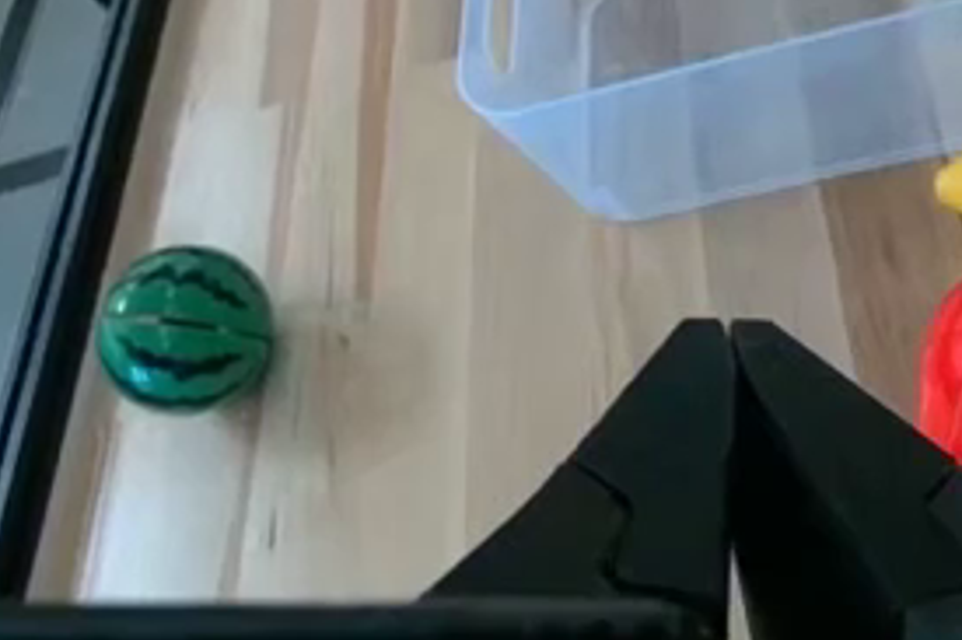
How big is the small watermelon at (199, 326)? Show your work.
Real size ~ 5.9 cm
Edges: (99, 326), (271, 326)
Size in the image = 271 - 99 = 172 px
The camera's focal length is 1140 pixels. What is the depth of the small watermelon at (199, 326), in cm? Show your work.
Distance from the camera = focal length * real size / size in the image = 1140 * 5.9 / 172 = 39.1 cm
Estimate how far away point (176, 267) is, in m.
0.41
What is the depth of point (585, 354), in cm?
39.0
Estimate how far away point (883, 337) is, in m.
0.35
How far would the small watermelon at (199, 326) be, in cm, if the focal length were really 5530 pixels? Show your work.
Distance from the camera = focal length * real size / size in the image = 5530 * 5.9 / 172 = 189.7 cm
